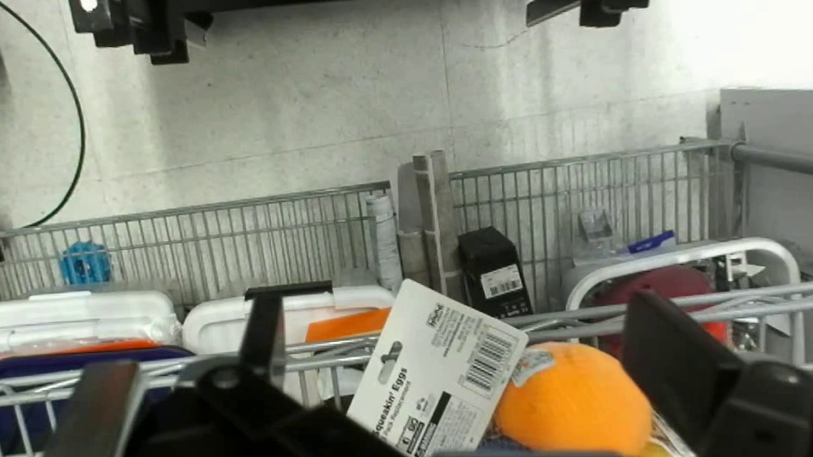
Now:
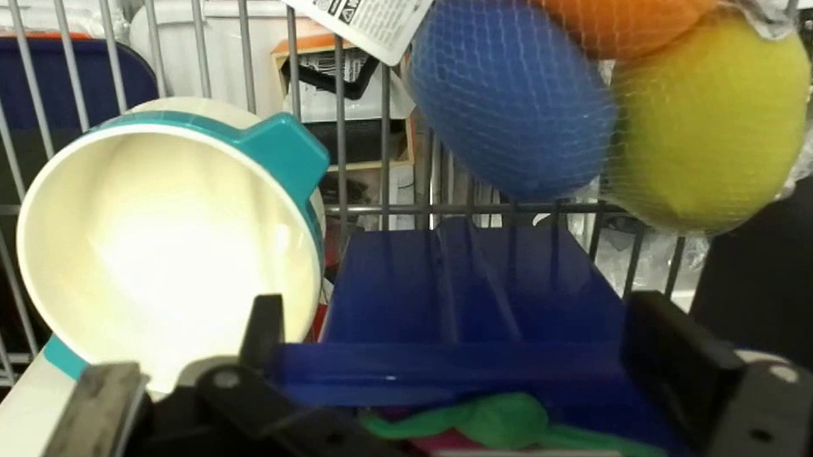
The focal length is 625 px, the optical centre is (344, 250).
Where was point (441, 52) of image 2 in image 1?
out of view
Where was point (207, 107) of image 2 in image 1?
out of view
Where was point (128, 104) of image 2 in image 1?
out of view
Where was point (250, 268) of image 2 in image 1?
out of view
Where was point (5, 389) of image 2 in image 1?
out of view
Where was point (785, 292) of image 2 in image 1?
out of view
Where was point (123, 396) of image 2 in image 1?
on the gripper
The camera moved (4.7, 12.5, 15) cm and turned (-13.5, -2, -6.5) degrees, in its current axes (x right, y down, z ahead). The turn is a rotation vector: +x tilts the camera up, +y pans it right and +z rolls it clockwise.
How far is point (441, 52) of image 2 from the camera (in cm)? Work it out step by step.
Same point in image 1: out of view, so can't triangulate
Estimated depth ≈ 21.6 cm
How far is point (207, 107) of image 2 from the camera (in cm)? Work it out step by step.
Same point in image 1: out of view, so can't triangulate
Estimated depth ≈ 25.3 cm
